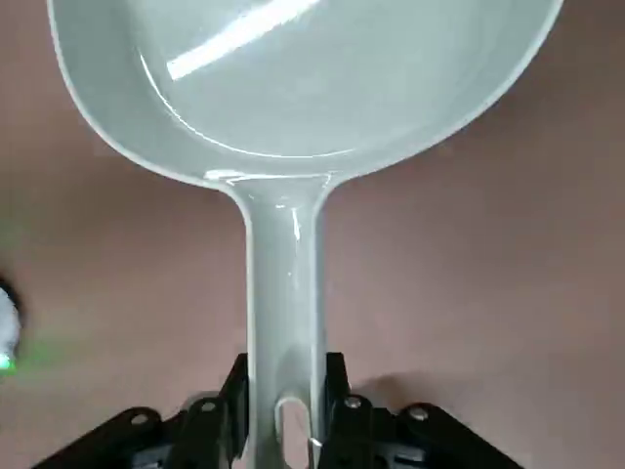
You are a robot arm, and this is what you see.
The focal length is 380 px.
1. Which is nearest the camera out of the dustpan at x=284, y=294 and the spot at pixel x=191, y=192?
The dustpan at x=284, y=294
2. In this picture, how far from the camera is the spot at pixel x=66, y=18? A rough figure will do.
18 centimetres
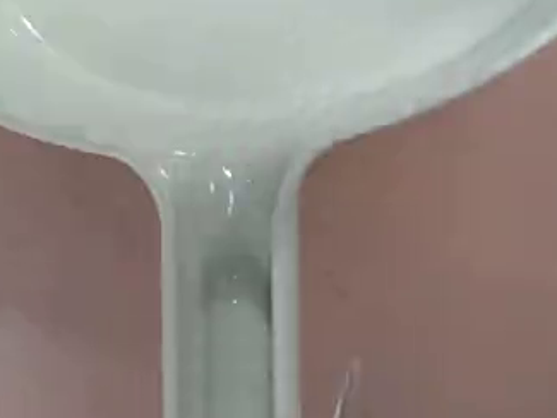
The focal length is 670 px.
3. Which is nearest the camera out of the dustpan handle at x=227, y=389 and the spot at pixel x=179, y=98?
The dustpan handle at x=227, y=389
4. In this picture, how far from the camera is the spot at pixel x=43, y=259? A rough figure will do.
41 centimetres
